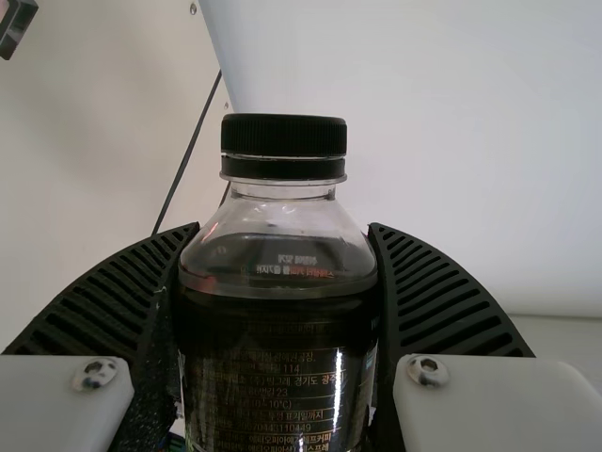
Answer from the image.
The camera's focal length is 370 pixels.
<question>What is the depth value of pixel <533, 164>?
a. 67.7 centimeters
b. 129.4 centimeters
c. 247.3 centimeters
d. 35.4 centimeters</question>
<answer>a.</answer>
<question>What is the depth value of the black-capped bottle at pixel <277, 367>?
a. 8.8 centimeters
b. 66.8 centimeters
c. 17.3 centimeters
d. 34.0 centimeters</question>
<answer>a.</answer>
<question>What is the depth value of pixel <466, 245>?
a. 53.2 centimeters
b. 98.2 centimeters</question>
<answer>b.</answer>
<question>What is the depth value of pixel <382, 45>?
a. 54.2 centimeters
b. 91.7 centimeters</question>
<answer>a.</answer>
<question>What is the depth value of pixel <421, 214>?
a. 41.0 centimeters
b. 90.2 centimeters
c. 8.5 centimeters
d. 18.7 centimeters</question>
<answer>b.</answer>
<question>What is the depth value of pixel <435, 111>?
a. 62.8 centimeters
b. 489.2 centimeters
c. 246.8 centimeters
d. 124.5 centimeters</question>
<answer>a.</answer>
